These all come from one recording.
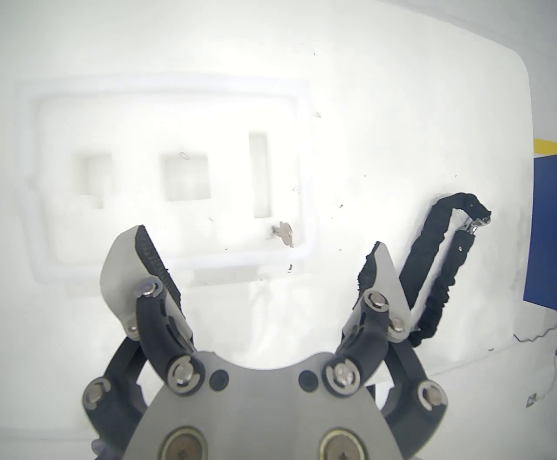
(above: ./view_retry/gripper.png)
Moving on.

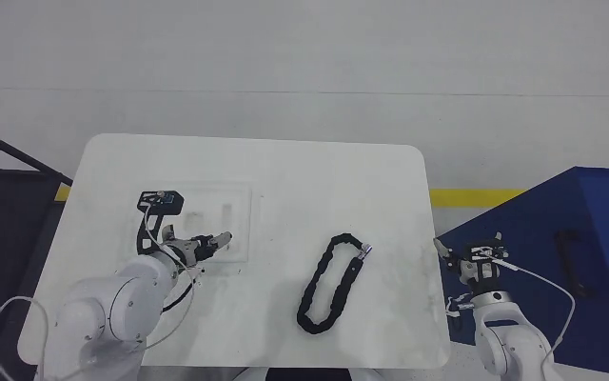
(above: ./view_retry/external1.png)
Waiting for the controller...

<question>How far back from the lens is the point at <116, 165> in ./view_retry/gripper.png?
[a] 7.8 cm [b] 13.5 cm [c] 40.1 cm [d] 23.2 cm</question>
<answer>[d] 23.2 cm</answer>
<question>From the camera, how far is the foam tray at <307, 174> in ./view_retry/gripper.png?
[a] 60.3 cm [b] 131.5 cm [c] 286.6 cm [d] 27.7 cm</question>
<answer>[d] 27.7 cm</answer>
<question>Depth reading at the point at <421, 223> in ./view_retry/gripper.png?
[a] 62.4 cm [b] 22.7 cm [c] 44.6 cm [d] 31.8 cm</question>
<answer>[d] 31.8 cm</answer>
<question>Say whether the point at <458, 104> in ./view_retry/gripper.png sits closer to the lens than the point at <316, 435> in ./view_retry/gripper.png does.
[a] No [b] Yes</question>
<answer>[a] No</answer>
